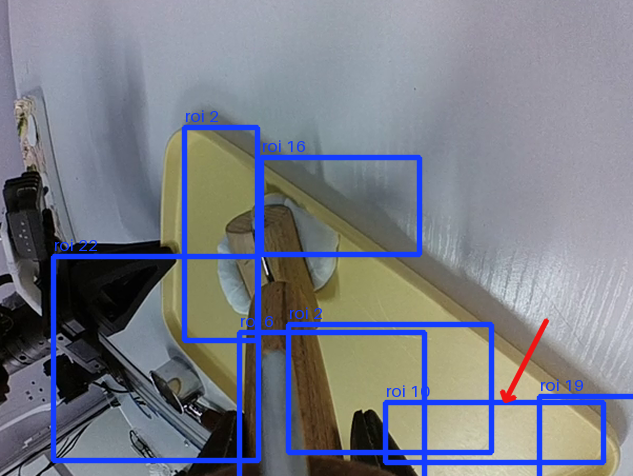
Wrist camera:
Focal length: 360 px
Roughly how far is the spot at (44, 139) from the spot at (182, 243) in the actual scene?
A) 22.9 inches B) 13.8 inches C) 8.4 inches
B) 13.8 inches

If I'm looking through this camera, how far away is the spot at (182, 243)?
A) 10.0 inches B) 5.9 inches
A) 10.0 inches

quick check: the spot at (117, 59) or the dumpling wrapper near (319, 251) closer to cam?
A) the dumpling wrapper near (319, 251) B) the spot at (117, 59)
A) the dumpling wrapper near (319, 251)

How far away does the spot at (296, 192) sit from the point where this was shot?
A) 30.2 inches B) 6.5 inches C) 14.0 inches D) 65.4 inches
B) 6.5 inches

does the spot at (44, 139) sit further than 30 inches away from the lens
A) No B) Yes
A) No

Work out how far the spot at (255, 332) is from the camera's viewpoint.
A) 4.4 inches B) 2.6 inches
A) 4.4 inches

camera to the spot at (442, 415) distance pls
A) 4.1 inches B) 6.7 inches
B) 6.7 inches

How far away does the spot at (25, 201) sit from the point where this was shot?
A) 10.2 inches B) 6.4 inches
B) 6.4 inches

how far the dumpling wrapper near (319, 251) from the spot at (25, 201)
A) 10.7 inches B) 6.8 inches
B) 6.8 inches

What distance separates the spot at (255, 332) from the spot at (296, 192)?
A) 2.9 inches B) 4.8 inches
A) 2.9 inches

